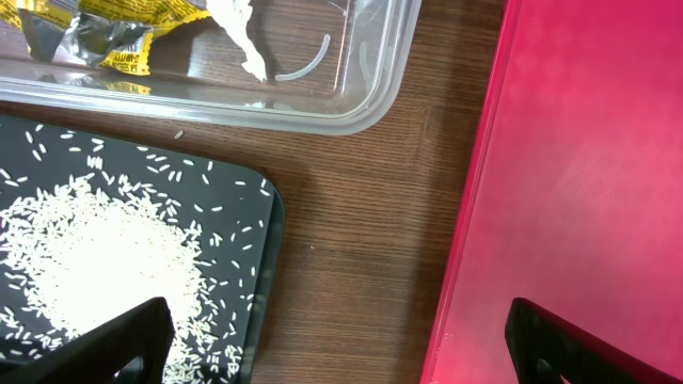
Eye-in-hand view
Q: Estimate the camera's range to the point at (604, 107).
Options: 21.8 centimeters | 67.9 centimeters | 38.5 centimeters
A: 21.8 centimeters
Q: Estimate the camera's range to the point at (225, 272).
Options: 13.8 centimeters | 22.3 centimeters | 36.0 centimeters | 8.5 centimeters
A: 22.3 centimeters
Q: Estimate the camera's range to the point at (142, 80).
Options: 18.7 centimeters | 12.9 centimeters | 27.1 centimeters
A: 18.7 centimeters
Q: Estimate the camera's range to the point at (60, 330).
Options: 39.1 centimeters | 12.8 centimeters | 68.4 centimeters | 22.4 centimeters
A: 22.4 centimeters
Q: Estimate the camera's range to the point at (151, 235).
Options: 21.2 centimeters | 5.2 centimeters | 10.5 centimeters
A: 21.2 centimeters
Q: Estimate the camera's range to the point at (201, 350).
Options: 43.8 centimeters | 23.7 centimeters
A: 23.7 centimeters
